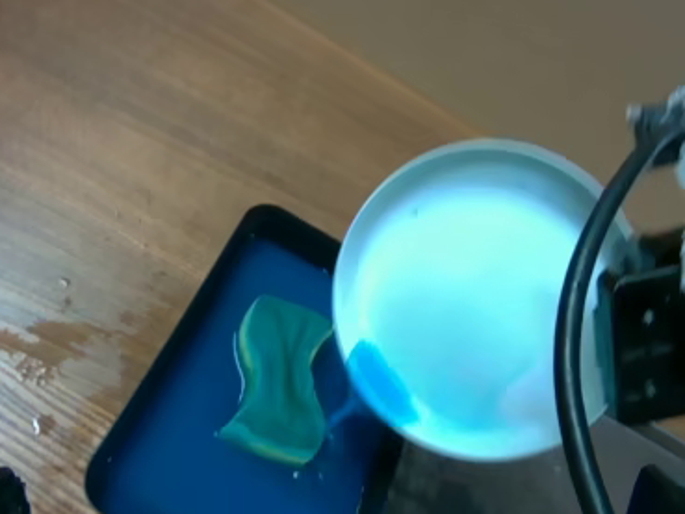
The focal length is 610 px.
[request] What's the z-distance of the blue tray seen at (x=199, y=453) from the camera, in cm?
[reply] 40.7 centimetres.
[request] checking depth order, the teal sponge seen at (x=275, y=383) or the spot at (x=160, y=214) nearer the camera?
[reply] The teal sponge seen at (x=275, y=383).
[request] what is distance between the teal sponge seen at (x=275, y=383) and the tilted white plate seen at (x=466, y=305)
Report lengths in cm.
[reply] 16.5 centimetres.
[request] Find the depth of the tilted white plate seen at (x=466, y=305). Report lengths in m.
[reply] 0.330 metres.
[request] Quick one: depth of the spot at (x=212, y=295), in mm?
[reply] 469 millimetres.
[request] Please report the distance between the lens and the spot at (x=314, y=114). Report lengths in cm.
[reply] 63.9 centimetres.
